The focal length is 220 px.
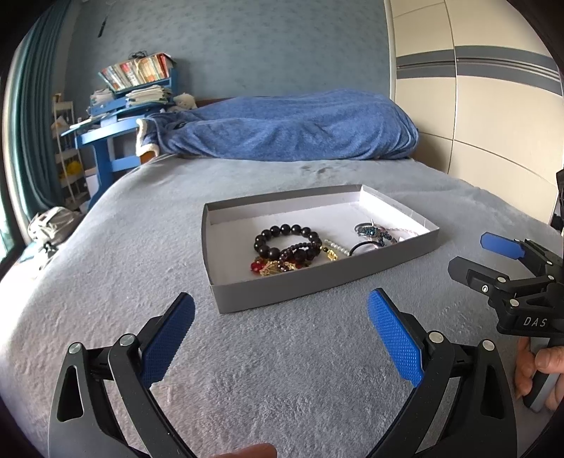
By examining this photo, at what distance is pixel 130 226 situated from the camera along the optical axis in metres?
0.315

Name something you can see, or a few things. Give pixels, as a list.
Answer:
- black bead bracelet (287, 237)

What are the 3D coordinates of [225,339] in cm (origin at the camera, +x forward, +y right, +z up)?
(15.6, -4.6, -8.6)

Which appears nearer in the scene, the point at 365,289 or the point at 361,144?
the point at 365,289

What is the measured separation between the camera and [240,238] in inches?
11.56

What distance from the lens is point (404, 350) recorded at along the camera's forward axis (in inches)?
2.61

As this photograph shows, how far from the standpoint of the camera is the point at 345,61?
1.409 m

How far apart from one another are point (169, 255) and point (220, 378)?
18.2 cm

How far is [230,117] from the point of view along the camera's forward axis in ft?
3.406

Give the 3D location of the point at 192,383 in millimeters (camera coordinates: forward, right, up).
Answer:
(118, -64, -107)

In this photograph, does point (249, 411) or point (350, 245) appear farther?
point (350, 245)

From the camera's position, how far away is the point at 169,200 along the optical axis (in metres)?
0.430

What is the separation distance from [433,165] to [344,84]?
1.017 meters

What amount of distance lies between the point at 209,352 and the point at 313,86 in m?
1.915

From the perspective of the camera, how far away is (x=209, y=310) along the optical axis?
182 mm

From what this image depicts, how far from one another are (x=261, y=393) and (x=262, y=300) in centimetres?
8.3

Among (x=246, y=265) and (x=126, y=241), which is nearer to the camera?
(x=246, y=265)

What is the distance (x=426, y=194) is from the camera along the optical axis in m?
0.501
